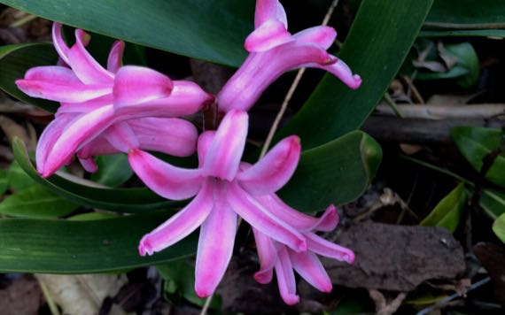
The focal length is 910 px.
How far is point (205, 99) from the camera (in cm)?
19.8
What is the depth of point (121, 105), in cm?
17.9
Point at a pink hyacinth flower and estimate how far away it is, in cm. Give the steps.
Location: (108, 106)
Endpoints: (18, 87), (200, 108)
Apparent size = sqrt((200 - 18)^2 + (108 - 87)^2) = 183 px
Real size: about 3.9 cm
Depth = focal length * real size / apparent size = 910 * 3.9 / 183 = 19.4 cm
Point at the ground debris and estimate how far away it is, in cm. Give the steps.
Location: (397, 256)
Endpoints: (322, 259), (462, 254)
Apparent size = sqrt((462 - 322)^2 + (259 - 254)^2) = 140 px
Real size: about 3.9 cm
Depth = focal length * real size / apparent size = 910 * 3.9 / 140 = 25.4 cm
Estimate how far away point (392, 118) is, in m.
0.26
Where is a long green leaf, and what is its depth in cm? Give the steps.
Location: (92, 192)
Endpoints: (19, 165), (179, 204)
Apparent size = sqrt((179 - 19)^2 + (204 - 165)^2) = 165 px
Real size: about 4.1 cm
Depth = focal length * real size / apparent size = 910 * 4.1 / 165 = 22.6 cm
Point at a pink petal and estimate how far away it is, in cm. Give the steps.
Location: (214, 244)
Endpoints: (205, 296), (225, 184)
Apparent size = sqrt((225 - 205)^2 + (296 - 184)^2) = 114 px
Real size: about 2.4 cm
Depth = focal length * real size / apparent size = 910 * 2.4 / 114 = 19.2 cm
